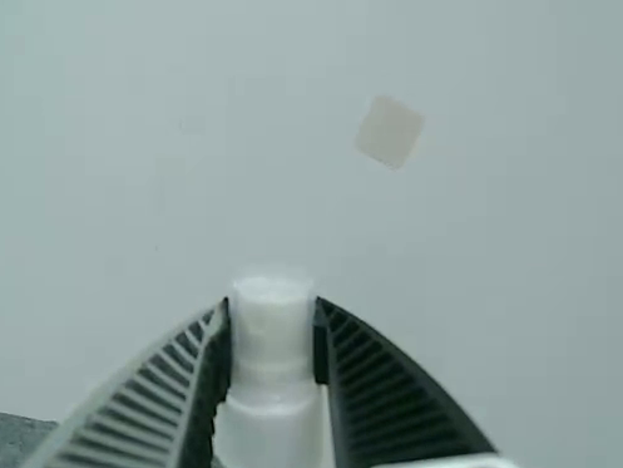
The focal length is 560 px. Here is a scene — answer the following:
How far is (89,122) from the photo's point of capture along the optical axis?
0.470 metres

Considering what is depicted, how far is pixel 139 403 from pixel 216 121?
424mm

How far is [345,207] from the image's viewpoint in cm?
54.6

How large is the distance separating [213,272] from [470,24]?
0.333 m

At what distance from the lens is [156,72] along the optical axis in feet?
1.540

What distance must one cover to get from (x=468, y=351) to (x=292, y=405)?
543 mm

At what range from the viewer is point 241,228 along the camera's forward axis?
53.0cm

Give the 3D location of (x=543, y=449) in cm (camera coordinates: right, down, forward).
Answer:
(27.9, 25.9, 69.4)

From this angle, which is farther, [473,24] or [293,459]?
[473,24]

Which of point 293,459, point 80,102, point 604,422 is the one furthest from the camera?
point 604,422

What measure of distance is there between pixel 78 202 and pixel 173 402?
440 millimetres

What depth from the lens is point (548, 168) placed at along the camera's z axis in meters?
0.583

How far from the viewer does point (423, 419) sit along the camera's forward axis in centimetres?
8.9

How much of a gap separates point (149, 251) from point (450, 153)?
0.992ft

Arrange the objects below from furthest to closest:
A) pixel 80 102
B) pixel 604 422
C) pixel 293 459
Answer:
pixel 604 422 → pixel 80 102 → pixel 293 459

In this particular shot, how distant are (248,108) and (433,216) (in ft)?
0.703

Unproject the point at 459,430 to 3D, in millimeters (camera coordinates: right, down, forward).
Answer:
(22, 29, 86)

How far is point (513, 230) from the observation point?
1.954ft

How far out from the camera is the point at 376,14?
1.629 feet

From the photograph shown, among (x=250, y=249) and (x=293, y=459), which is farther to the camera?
(x=250, y=249)

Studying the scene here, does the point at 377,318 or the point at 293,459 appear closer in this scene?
the point at 293,459

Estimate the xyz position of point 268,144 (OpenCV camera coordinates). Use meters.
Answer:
(-0.039, -0.081, 0.510)

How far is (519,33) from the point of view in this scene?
53.2 centimetres
